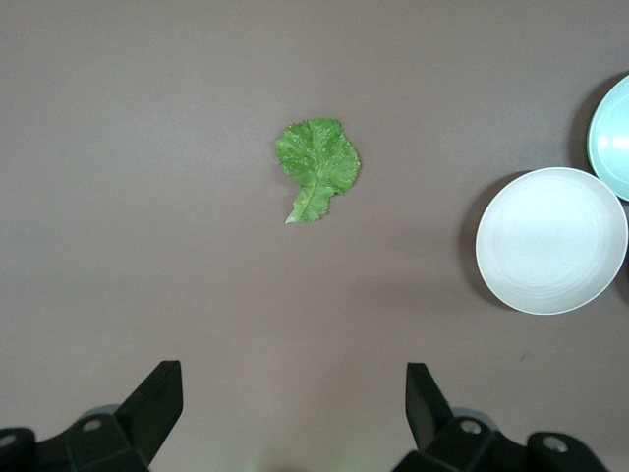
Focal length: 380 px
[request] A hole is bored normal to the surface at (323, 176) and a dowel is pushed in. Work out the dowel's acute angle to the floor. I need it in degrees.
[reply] 84 deg.
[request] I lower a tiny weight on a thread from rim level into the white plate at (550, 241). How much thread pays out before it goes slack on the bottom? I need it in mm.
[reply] 21 mm.
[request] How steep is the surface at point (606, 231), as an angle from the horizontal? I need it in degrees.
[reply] 27 deg.
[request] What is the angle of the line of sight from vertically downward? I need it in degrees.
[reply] 8 deg.
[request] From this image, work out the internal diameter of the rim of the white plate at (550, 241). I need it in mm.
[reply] 210 mm.
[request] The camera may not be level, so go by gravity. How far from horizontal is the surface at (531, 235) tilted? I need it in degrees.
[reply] 2 deg.
